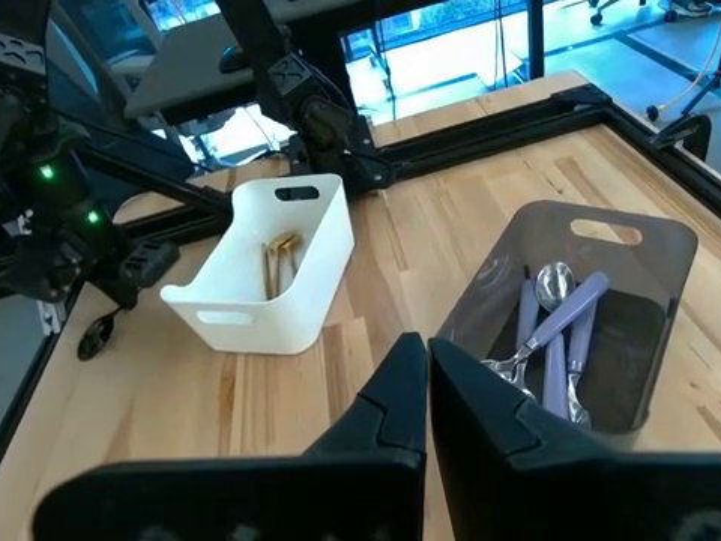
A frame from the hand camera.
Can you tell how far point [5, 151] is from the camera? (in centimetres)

41.9 centimetres

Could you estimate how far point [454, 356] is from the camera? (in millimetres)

90 millimetres

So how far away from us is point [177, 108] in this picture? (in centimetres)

95.9 centimetres

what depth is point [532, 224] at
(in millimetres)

419 millimetres

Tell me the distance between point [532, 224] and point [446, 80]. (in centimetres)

267.0 centimetres

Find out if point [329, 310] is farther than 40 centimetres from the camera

yes

